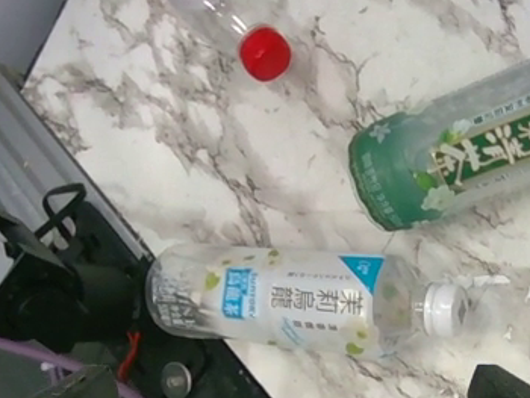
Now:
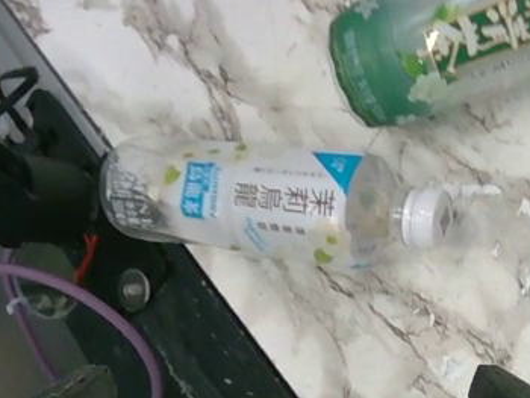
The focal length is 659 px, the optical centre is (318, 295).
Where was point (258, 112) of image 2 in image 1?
[284, 216]
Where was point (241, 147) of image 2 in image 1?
[273, 253]
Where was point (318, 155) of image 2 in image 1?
[344, 258]
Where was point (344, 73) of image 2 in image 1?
[363, 188]
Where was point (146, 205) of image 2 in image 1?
[189, 308]
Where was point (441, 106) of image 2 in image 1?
[451, 211]
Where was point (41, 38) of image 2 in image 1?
[81, 155]
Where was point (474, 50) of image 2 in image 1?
[477, 166]
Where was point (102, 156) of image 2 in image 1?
[142, 260]
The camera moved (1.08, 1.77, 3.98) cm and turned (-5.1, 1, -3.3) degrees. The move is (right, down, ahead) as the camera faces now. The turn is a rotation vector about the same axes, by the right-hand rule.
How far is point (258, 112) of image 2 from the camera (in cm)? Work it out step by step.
Match in image 1: (284, 216)
Lens distortion: small
Without the rotation = (284, 216) rotated by (5.1, -1, 3.3) degrees = (278, 153)
Disparity in y = 153 − 112 = 41 px
Pixels from centre = 153 − 295 = -142 px
Depth = (focal length × move down − pixels from centre × move ahead) / disparity = (659 × 1.77 − (-142) × 3.98) / 41 = (1166.43 − (-565.16)) / 41 = 1731.59 / 41 = 42.2 cm
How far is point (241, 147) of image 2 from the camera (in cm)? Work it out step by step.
Match in image 1: (273, 253)
Lens distortion: small
Without the rotation = (273, 253) rotated by (5.1, -1, 3.3) degrees = (265, 191)
Disparity in y = 191 − 147 = 44 px
Pixels from centre = 191 − 295 = -104 px
Depth = (focal length × move down − pixels from centre × move ahead) / disparity = (659 × 1.77 − (-104) × 3.98) / 44 = (1166.43 − (-413.92)) / 44 = 1580.35 / 44 = 35.9 cm
